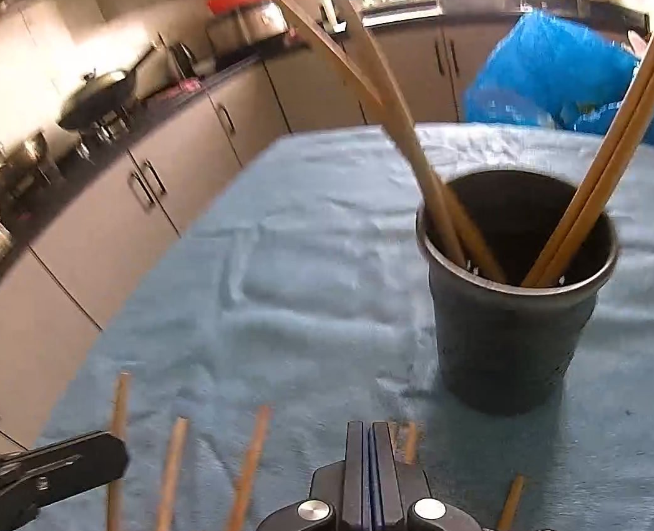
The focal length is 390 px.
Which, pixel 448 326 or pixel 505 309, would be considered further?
pixel 448 326

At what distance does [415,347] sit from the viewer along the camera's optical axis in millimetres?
222

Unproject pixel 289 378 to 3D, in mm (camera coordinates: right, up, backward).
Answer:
(-24, -70, -233)

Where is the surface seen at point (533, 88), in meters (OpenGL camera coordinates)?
(0.344, 0.326, -0.551)

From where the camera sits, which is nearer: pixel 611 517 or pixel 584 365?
pixel 611 517

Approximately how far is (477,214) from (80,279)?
3.250ft

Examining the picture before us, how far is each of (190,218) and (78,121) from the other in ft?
1.819

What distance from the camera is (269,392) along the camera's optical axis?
9.01 inches

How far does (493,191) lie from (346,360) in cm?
13.2

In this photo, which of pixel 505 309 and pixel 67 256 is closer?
pixel 505 309

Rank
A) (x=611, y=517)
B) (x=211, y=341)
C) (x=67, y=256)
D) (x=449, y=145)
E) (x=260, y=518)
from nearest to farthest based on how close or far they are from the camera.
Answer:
(x=611, y=517) < (x=260, y=518) < (x=211, y=341) < (x=449, y=145) < (x=67, y=256)

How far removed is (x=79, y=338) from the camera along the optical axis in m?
0.847

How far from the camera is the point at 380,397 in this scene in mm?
203

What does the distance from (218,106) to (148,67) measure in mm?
644

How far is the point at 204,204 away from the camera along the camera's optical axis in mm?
1252

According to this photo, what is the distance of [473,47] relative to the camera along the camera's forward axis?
1.090 m

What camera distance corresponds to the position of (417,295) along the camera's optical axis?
254 millimetres

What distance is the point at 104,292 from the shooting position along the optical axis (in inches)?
36.29

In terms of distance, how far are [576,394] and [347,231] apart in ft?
0.736

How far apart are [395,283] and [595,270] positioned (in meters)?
0.157

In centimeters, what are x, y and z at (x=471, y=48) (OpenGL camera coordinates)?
(46.2, 76.8, -109.7)

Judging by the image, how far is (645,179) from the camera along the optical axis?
28.1 cm

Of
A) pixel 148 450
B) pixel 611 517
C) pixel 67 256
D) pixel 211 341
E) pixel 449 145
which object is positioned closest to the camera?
pixel 611 517
